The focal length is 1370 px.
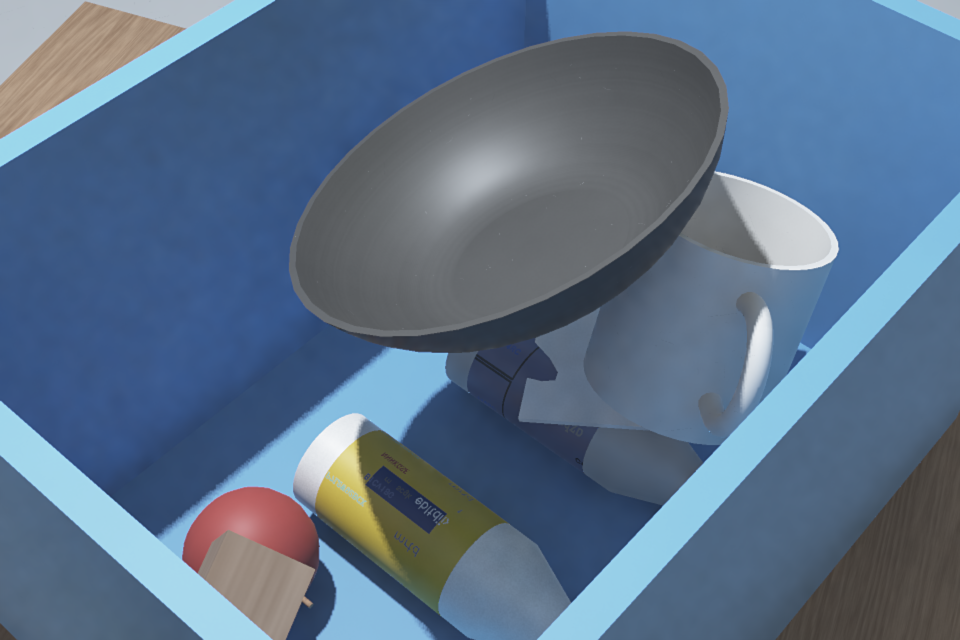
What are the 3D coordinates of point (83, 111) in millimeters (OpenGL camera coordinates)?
(-154, 81, -531)

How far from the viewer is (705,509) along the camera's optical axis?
41.2 cm

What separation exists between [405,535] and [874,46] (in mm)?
297

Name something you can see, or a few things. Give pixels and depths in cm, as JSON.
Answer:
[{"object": "bowl", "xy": [514, 194], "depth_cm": 60.0}, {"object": "bottle", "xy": [428, 533], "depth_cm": 60.2}]

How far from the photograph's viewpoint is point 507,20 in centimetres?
72.8

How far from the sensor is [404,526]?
0.607 m

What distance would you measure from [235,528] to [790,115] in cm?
32.1

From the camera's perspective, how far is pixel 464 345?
1.593 ft

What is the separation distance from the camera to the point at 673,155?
1.813 ft

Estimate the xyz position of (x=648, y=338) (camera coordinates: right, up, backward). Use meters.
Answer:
(0.070, -0.008, -0.564)

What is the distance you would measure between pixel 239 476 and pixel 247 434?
2.6 centimetres

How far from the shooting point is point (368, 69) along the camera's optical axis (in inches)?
25.79

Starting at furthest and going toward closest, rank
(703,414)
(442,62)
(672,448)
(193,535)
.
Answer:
(442,62) → (672,448) → (193,535) → (703,414)

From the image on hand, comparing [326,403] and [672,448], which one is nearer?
[672,448]

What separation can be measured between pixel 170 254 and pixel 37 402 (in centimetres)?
8.6

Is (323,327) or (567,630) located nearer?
(567,630)

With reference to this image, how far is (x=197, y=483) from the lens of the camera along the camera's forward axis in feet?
2.223

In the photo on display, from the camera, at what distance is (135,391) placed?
644 millimetres
